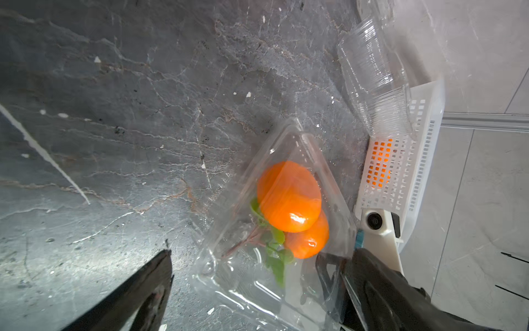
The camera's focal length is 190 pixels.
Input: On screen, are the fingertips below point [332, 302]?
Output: no
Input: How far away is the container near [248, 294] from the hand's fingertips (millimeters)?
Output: 185 mm
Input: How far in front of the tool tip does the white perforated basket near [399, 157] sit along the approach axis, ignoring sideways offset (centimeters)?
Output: 27.4 cm
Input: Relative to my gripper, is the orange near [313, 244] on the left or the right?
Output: right
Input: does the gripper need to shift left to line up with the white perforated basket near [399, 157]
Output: no
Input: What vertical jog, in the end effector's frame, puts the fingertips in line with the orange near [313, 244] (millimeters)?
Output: down by 76 mm
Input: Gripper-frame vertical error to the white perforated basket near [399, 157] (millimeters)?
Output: down by 81 mm
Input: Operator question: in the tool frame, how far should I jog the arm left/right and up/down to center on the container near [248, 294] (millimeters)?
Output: left by 19 mm and down by 167 mm
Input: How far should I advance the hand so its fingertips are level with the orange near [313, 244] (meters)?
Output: 0.074 m
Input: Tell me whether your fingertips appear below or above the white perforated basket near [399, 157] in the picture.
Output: below
